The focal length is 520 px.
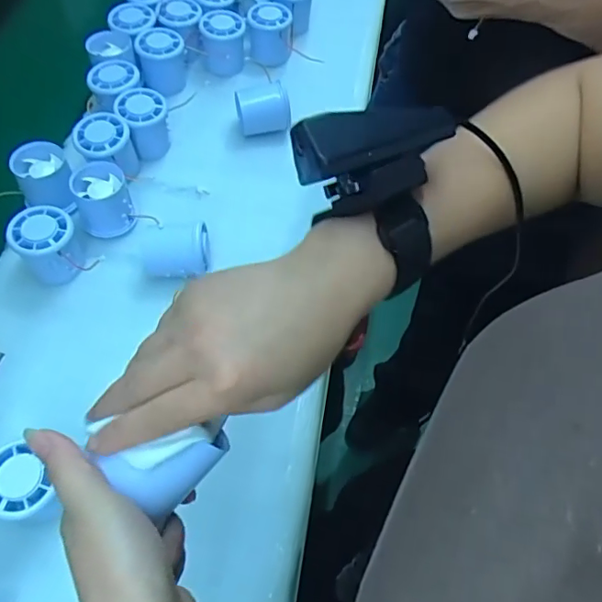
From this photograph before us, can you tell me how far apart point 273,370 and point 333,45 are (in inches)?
22.49

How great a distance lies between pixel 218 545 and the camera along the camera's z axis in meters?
0.416

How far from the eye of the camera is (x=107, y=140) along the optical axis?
0.532m

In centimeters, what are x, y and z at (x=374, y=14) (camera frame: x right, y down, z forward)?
(9.4, -36.5, 66.3)

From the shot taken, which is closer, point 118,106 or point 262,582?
point 262,582

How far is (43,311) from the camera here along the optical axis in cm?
49.9

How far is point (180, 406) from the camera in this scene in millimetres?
221

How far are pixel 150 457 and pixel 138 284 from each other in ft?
1.021

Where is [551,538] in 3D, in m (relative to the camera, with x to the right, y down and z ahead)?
(0.065, 0.062, 0.136)

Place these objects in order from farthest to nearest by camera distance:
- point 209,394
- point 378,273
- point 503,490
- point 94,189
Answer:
point 94,189
point 378,273
point 209,394
point 503,490

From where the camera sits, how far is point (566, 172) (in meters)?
0.289

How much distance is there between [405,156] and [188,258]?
12.16 inches

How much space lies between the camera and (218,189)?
0.587 metres

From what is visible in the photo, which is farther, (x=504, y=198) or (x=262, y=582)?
(x=262, y=582)

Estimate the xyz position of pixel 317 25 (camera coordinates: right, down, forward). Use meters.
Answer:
(0.021, -0.362, 0.683)

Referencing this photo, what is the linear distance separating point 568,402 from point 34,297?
484 mm

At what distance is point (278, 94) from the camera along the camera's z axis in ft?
1.919

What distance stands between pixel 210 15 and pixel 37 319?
1.393 ft

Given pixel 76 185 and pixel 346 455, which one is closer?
pixel 76 185

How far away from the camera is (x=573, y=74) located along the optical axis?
279 mm

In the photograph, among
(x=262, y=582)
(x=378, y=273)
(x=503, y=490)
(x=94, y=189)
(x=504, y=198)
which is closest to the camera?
(x=503, y=490)

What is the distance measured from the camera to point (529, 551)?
0.450 ft

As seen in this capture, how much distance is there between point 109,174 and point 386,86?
30.2 centimetres
